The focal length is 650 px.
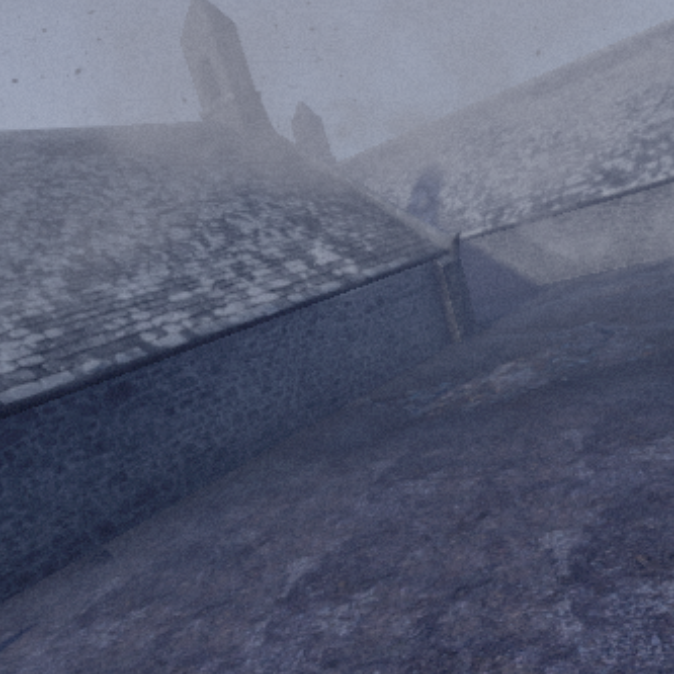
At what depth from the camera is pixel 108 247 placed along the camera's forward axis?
15.4 meters

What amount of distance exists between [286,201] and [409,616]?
15873 millimetres

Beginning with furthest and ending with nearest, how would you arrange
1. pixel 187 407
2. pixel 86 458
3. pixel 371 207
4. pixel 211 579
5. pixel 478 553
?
pixel 371 207 > pixel 187 407 > pixel 86 458 > pixel 211 579 > pixel 478 553

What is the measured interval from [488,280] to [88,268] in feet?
66.1

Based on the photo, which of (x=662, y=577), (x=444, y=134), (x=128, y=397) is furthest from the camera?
(x=444, y=134)

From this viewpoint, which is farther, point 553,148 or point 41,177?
point 553,148

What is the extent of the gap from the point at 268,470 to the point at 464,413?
4.13m

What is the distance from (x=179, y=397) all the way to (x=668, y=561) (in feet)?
32.5

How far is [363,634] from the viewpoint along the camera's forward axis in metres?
6.14

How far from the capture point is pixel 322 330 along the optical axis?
16.7 m

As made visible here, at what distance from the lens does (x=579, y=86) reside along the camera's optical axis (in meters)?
31.0

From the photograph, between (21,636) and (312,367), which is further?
(312,367)

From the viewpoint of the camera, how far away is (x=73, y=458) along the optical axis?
1155 cm

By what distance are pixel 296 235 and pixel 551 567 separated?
13908 mm

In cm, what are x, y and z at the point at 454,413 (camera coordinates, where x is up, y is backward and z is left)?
(-160, -1290, -240)

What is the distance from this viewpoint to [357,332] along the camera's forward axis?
695 inches

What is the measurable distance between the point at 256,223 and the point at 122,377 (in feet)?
24.3

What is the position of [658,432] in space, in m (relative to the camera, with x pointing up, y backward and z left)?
(-1.36, -8.80, -4.58)

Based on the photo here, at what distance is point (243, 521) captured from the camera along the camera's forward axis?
10.5m

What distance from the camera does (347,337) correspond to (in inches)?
682

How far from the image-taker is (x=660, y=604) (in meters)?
5.15

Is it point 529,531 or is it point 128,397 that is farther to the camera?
point 128,397

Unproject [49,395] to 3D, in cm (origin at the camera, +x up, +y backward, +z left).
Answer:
(-106, -1129, 482)
